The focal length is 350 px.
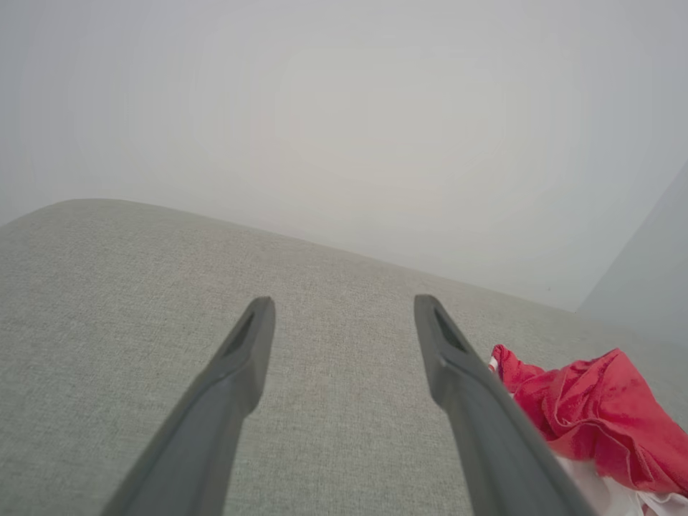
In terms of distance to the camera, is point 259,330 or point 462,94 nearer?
point 259,330

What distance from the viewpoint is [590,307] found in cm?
78.0

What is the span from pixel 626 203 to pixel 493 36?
0.423 metres

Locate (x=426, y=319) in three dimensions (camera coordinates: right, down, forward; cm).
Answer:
(2.1, 1.6, 9.0)

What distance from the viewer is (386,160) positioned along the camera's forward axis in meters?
0.626

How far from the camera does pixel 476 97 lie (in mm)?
572

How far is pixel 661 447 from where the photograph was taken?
236 millimetres

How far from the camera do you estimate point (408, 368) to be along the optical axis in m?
0.302

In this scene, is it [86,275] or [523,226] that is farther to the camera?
[523,226]

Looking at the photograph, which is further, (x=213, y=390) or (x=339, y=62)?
(x=339, y=62)

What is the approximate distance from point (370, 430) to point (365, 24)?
541 millimetres

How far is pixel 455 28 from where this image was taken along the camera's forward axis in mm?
515

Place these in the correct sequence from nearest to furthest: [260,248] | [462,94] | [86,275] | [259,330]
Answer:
1. [259,330]
2. [86,275]
3. [260,248]
4. [462,94]

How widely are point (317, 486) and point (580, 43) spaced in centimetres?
68.0

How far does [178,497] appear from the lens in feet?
0.186

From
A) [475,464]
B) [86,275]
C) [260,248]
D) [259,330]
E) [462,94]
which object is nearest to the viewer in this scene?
[475,464]

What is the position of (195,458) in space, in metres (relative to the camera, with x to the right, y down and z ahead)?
(-0.027, 0.036, 0.064)

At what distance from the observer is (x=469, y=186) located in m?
0.652

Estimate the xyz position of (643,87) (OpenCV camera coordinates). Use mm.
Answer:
(497, -284, 552)

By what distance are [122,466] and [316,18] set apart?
0.574 metres

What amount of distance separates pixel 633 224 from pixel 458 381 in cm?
83.3

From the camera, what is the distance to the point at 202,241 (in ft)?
1.313

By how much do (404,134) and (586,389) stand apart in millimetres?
477
